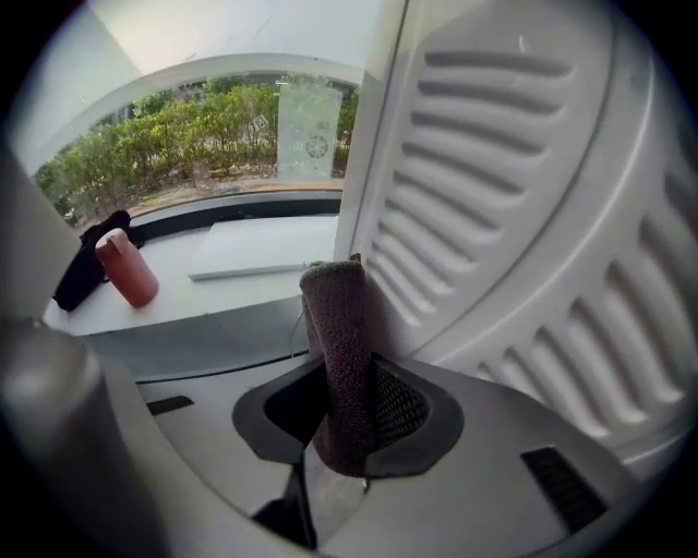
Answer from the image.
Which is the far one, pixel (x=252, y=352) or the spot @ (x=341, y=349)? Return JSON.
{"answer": "pixel (x=252, y=352)"}
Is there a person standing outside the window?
No, nobody can be seen outside the window.
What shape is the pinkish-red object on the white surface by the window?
It is roughly cylindrical, like a bottle.
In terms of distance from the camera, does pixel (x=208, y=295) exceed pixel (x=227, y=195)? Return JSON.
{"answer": false}
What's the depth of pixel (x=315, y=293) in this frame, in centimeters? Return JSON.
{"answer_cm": 9.0}
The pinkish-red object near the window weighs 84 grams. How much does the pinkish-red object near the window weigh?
It weighs 84 grams.
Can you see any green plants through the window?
Yes, there are green bushes outside the window.
